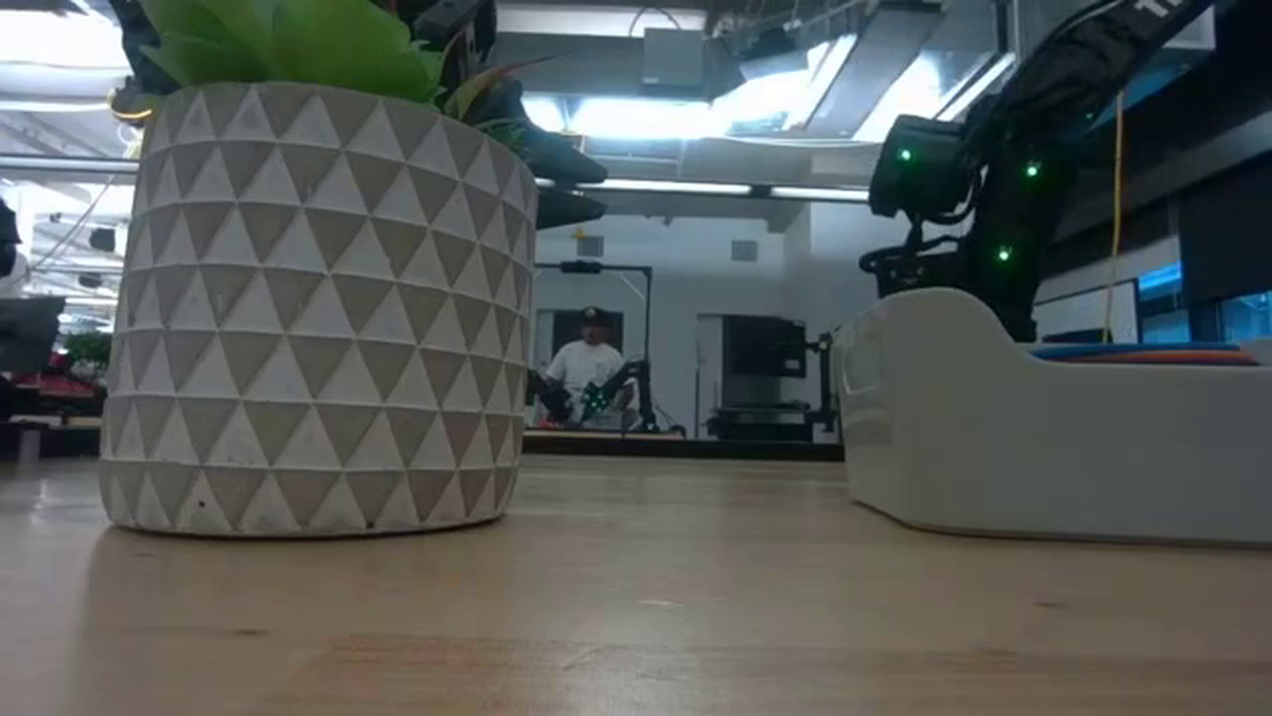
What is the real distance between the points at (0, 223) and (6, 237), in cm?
1.0
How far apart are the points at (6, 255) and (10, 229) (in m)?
0.02
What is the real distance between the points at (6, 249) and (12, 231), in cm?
1.2
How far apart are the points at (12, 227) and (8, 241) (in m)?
0.01
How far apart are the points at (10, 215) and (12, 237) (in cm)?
1.6
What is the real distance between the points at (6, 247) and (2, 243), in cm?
0.3
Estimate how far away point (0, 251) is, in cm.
40.4
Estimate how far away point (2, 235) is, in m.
0.40
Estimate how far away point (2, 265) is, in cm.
40.5
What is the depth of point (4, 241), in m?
0.40
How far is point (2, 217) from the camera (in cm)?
40.3
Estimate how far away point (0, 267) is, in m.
0.40
